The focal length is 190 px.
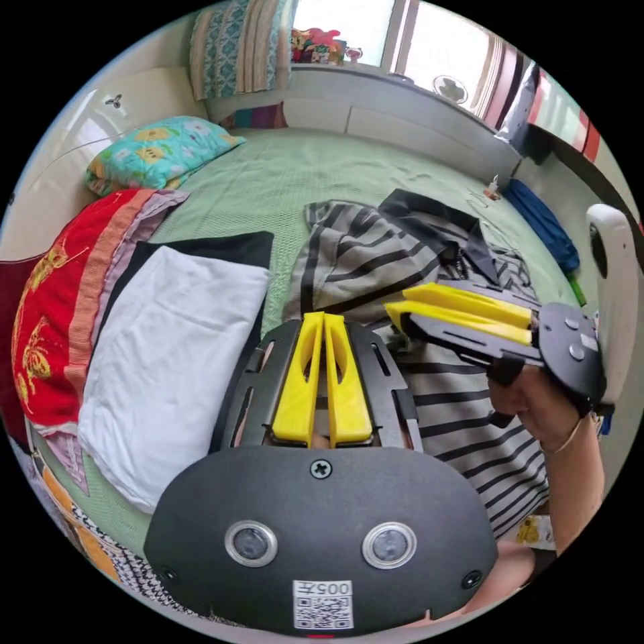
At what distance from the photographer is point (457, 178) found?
2.348 ft

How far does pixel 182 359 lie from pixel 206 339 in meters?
0.034

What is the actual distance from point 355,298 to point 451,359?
0.154 meters

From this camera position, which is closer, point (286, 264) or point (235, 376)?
point (235, 376)

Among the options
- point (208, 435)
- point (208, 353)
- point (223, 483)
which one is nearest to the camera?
point (223, 483)

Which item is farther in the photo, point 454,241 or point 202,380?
point 454,241

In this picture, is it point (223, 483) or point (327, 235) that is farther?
point (327, 235)

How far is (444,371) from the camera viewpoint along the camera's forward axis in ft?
0.677

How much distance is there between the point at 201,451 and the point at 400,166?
101.1 centimetres

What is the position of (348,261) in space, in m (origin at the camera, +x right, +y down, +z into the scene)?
(0.030, -0.079, 0.220)

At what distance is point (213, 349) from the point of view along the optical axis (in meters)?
0.170

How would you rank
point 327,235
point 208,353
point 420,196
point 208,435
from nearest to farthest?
point 208,435, point 208,353, point 327,235, point 420,196

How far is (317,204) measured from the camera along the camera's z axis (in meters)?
0.323

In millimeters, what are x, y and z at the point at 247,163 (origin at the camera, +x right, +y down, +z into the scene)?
(-251, -532, 451)

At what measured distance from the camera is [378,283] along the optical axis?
0.203 meters

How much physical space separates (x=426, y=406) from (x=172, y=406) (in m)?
0.264

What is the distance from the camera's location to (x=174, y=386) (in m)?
0.146

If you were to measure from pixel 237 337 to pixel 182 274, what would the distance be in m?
0.134

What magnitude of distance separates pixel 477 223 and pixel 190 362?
61.4cm

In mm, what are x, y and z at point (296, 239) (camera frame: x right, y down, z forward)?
(-43, -138, 283)

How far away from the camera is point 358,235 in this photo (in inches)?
10.09

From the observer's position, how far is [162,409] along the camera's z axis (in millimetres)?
130

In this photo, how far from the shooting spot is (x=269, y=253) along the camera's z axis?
0.262 metres
